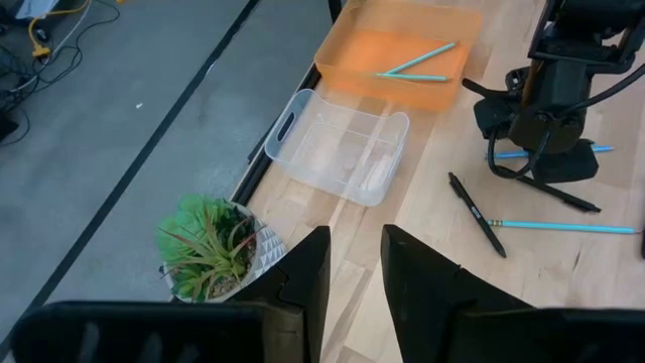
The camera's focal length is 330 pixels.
- In a straight line, how far is the black pen at <456, 185> from the fingertips in cm? Round it. Use a full sentence.
- The straight-line distance between the gripper tips and the black pen at <456, 185> is 43 centimetres.
